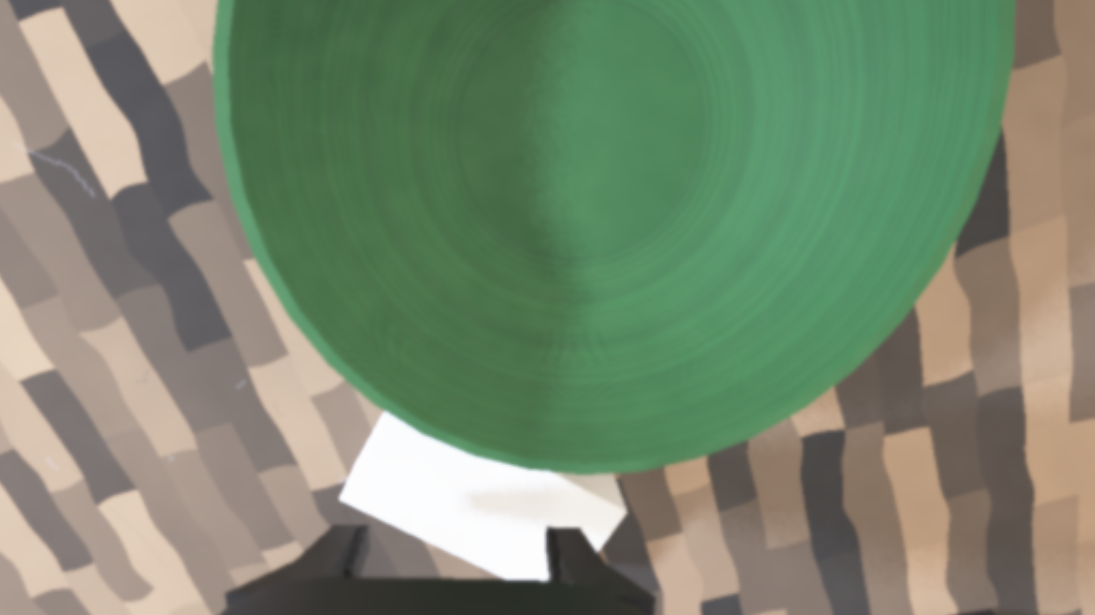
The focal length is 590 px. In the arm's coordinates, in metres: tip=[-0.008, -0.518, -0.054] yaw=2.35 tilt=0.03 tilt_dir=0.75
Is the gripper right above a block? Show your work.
Block: at (476, 499)
Going straight down, the gripper lands at: (461, 495)
Error right in the image: about 0.004 m
Error up in the image: about -0.001 m
Image right, in the arm's axes = (cos(yaw), sin(yaw)) = (cos(2.35), sin(2.35)) = (-0.703, 0.711)
Image up, in the arm's axes = (-sin(yaw), cos(yaw)) = (-0.711, -0.703)
Move = error right * image right + error up * image up = 0.004 * (-0.703, 0.711) + (-0.001) * (-0.711, -0.703) = (-0.002, 0.004) m
Goal = tip + move = (-0.008, -0.518) + (-0.002, 0.004) = (-0.010, -0.514) m
Length of the move = sqrt((-0.002)^2 + 0.004^2) = 0.004 m
Lined up (within 0.02 m)? 0.004 < 0.02, so yes
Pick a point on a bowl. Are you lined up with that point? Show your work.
Bowl: at (612, 84)
Going straight down, the gripper lands at: (461, 495)
Error right in the image: about 0.038 m
Error up in the image: about 0.111 m
Image right, in the arm's axes = (cos(yaw), sin(yaw)) = (cos(2.35), sin(2.35)) = (-0.703, 0.711)
Image up, in the arm's axes = (-sin(yaw), cos(yaw)) = (-0.711, -0.703)
Move = error right * image right + error up * image up = 0.038 * (-0.703, 0.711) + 0.111 * (-0.711, -0.703) = (-0.106, -0.051) m
Goal = tip + move = (-0.008, -0.518) + (-0.106, -0.051) = (-0.114, -0.569) m
Length of the move = sqrt((-0.106)^2 + (-0.051)^2) = 0.118 m
Lined up (within 0.02 m)? 0.118 >= 0.02, so no
